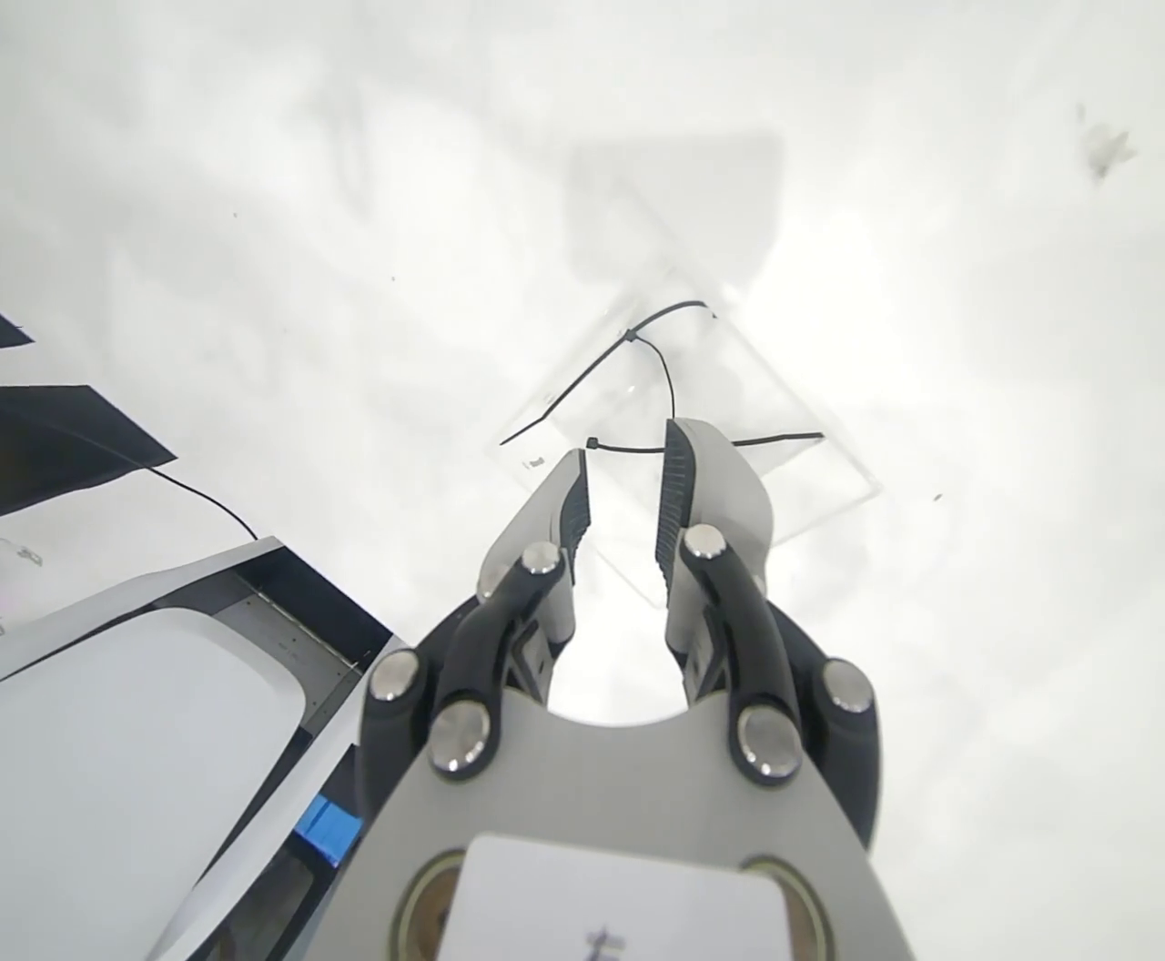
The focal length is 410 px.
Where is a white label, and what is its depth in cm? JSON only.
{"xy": [528, 899], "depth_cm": 4.5}
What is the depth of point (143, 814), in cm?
24.6
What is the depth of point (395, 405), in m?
0.20
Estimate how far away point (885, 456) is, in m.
0.15
